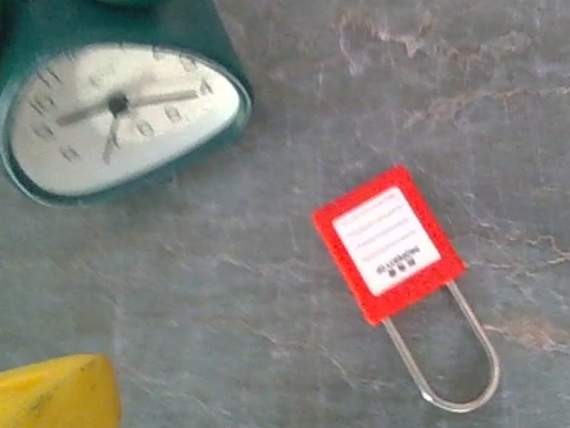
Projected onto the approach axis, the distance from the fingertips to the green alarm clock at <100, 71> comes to 115 mm.
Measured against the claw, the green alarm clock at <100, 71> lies left.
